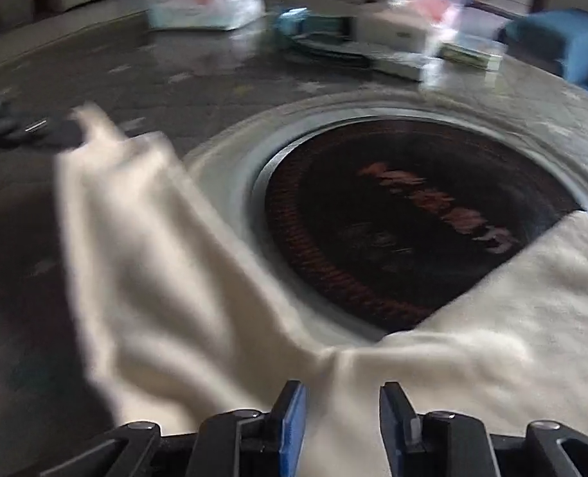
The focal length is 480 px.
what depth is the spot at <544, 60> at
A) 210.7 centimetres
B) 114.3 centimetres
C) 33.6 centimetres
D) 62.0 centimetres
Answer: B
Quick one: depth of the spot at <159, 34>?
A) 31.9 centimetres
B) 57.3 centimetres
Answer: B
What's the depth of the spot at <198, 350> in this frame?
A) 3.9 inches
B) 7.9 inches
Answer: B
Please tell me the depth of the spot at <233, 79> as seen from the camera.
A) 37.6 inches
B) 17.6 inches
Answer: B
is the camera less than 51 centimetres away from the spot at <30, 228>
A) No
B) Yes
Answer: B
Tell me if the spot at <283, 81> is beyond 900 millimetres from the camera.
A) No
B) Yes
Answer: A
